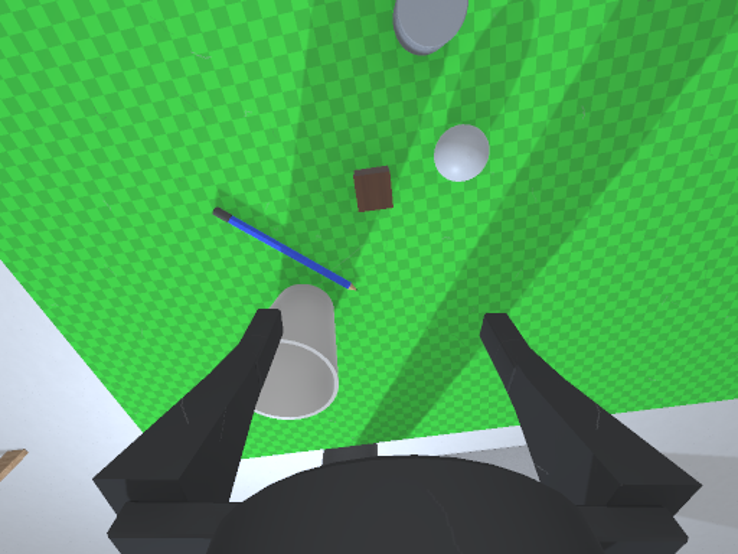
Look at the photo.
Operator: Of the ball at column 461, row 153 and the pencil at column 281, row 247, which has the smaller depth? Format: JSON
Robot: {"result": "ball"}
Operator: So how far away from us is the spot at pixel column 551, row 183 in this picture (centimetres)? Format: JSON
Robot: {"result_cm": 26.5}
Operator: Compare the cylinder at column 427, row 23 with the spot at pixel column 241, row 318: which one is closer to the camera? Format: JSON
Robot: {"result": "cylinder at column 427, row 23"}
Operator: Depth reading at the cup at column 297, row 367 (centimetres)? Format: JSON
Robot: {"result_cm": 29.4}
Operator: Where along the depth axis is the spot at pixel column 388, row 68, counting from the camera (centimetres)? Format: JSON
Robot: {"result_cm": 22.5}
Operator: Straight-line distance, the cylinder at column 427, row 23 to the pencil at column 281, row 247 (centimetres)? Format: JSON
Robot: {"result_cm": 19.4}
Operator: How far is the cube at column 374, row 188 from the cup at column 297, row 367 (centimetres)? Format: JSON
Robot: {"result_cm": 17.8}
